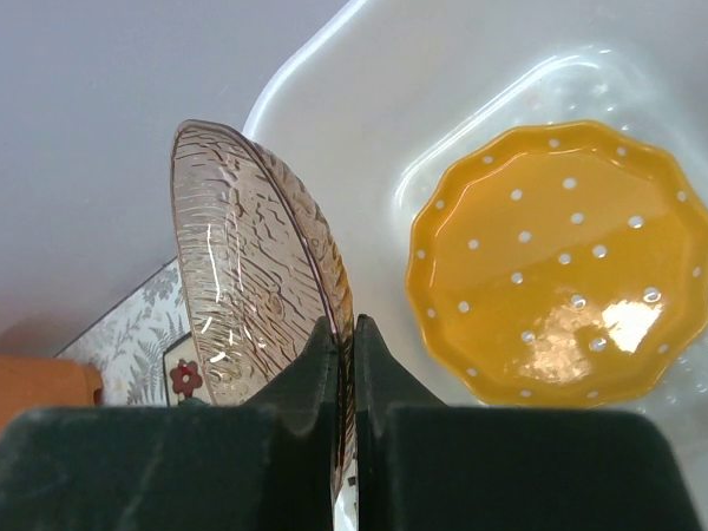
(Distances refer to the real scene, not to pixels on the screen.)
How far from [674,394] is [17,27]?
0.47m

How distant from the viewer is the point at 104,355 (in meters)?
0.67

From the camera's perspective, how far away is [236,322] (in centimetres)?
20.6

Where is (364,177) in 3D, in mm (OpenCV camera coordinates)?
(8, -72, 380)

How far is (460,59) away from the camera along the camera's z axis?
330 mm

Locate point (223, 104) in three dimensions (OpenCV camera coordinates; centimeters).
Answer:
(-11.6, -14.4, 41.2)

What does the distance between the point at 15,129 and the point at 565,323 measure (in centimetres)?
44.0

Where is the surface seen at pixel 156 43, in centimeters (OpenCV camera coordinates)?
(-14.6, -16.5, 34.1)

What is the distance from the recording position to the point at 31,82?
0.34 m

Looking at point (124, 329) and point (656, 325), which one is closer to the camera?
point (656, 325)

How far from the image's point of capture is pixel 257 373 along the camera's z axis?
0.20 metres

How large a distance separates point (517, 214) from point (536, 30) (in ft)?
0.41

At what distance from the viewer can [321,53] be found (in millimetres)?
292

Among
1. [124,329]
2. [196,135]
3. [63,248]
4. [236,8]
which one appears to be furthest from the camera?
[124,329]

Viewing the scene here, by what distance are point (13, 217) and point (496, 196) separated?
461 mm

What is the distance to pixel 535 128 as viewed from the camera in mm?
320

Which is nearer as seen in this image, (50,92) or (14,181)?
(50,92)

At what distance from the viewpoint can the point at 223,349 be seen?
215 millimetres

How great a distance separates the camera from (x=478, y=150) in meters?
0.34

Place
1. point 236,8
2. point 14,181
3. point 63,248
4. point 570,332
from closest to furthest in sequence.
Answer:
point 570,332 < point 236,8 < point 14,181 < point 63,248

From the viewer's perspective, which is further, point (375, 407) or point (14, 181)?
point (14, 181)

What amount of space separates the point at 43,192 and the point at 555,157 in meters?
0.46

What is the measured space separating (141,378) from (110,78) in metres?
0.40
